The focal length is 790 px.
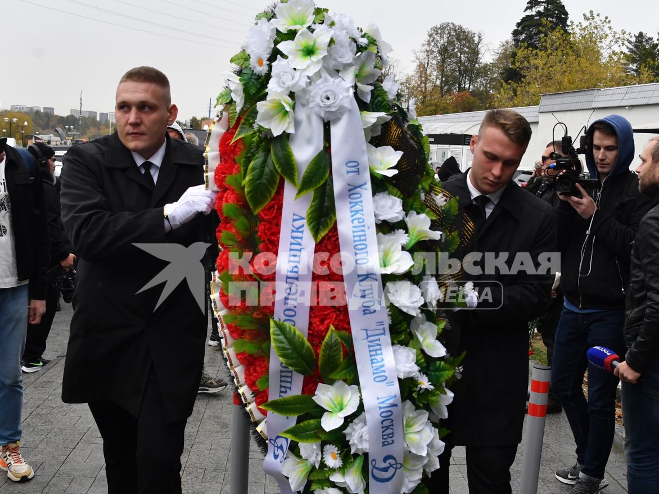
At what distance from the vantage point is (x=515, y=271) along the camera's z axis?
3.63m

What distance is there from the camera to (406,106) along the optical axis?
3.31 m

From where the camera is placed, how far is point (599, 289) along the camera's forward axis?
15.8 feet

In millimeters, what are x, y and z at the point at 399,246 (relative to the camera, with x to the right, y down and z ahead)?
(275, -2, 3109)

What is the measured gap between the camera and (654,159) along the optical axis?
4.28 metres

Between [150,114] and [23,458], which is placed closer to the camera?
[150,114]

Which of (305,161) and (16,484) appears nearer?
(305,161)

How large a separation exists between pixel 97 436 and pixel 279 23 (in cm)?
403

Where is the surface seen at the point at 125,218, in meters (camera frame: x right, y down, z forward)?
(-0.88, -0.12, 3.44)

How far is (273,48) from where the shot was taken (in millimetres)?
3118

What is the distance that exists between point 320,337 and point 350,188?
59 cm

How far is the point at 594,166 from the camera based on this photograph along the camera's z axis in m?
5.05

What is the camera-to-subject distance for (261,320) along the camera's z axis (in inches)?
124

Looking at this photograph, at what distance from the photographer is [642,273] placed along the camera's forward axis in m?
4.17

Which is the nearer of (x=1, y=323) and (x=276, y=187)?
(x=276, y=187)

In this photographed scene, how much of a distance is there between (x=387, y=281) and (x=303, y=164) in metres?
0.56

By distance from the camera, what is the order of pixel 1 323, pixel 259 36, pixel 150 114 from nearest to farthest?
pixel 259 36 < pixel 150 114 < pixel 1 323

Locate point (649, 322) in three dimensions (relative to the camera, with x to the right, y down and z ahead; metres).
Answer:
(1.64, 0.39, 4.03)

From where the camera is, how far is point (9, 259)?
491 cm

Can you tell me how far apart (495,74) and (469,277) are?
65697 mm

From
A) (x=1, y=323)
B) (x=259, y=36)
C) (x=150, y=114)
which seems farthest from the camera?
(x=1, y=323)

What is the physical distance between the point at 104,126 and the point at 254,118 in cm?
6809

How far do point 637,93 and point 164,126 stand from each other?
3375cm
